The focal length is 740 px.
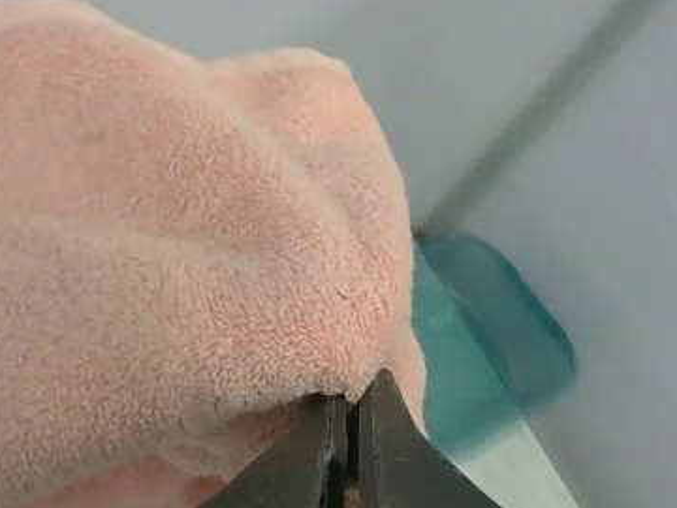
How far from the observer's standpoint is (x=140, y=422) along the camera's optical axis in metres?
0.121

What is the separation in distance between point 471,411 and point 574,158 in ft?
1.158

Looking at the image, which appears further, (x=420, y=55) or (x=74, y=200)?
(x=420, y=55)

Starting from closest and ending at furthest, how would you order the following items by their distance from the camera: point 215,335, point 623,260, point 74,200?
point 215,335, point 74,200, point 623,260

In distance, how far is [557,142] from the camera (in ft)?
3.173

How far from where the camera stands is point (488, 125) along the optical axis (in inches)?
37.18

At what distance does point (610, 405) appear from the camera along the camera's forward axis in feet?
3.067

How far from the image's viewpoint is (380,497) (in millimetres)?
80

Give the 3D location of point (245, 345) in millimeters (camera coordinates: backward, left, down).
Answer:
(-121, 15, 15)

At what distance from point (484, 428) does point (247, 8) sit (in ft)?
1.694

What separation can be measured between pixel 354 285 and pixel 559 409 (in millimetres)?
926

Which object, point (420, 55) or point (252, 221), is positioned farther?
point (420, 55)

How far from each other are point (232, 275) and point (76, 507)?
52 millimetres

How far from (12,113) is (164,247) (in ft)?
0.186

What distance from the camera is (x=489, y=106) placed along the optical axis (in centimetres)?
91.0

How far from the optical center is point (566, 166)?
960 mm

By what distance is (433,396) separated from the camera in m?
0.895

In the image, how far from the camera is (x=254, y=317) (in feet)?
0.404

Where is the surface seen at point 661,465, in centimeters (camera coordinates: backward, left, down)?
(-88.9, -40.1, 26.3)

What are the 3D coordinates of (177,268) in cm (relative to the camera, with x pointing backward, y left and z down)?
(-13.3, 2.9, 0.3)

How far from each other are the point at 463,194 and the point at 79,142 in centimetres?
93.7

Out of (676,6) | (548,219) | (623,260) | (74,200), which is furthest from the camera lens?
(548,219)

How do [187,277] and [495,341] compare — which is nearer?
[187,277]
